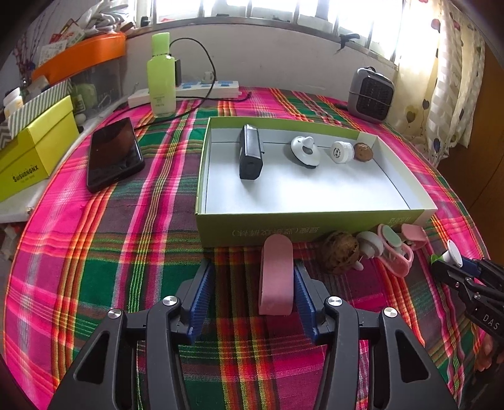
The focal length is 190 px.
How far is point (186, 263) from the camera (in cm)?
12.6
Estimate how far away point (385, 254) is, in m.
0.13
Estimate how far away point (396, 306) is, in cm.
11.1
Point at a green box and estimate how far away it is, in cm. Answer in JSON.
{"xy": [294, 201], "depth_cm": 17.1}
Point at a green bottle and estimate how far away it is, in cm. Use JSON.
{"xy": [161, 64], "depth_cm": 21.2}
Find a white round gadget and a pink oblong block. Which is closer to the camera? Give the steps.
White round gadget: pixel (303, 147), depth ~ 19.8 cm
Pink oblong block: pixel (277, 256), depth ~ 11.0 cm
Comparison: 11.0 < 19.8
Closer to the camera: pink oblong block
